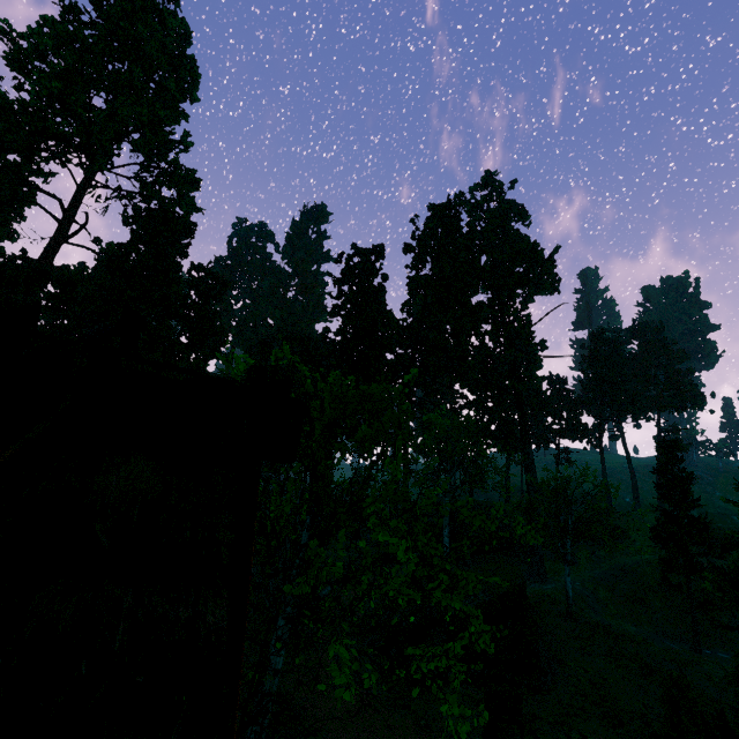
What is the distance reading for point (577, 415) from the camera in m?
64.2

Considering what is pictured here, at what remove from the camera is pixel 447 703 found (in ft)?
14.5

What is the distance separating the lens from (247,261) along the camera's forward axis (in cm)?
7862

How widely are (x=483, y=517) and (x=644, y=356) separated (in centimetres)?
7696

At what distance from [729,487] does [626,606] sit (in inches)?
2309

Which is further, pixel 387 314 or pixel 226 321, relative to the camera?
pixel 226 321

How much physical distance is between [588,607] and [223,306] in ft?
220

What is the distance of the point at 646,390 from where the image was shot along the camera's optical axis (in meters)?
66.2

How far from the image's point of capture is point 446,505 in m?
10.5

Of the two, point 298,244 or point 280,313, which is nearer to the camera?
point 280,313

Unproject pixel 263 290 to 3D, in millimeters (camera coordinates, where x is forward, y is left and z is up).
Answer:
(74938, 21427, 16041)

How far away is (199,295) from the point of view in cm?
4019

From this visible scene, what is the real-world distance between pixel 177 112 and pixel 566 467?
47.1 m

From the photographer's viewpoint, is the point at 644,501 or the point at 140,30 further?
the point at 644,501

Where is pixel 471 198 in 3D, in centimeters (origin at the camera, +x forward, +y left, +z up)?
(5828, -1612, 2705)

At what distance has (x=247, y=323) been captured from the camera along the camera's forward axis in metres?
68.6

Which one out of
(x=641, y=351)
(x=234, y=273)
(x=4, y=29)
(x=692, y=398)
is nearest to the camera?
(x=4, y=29)

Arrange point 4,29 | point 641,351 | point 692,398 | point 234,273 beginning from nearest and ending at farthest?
1. point 4,29
2. point 692,398
3. point 641,351
4. point 234,273

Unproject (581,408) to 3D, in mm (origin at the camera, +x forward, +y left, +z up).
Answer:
(64562, -37023, -6759)

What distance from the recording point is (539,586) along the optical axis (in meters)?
35.8

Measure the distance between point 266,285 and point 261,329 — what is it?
8.52 meters

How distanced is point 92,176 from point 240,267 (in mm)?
43725

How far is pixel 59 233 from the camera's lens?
32469 mm
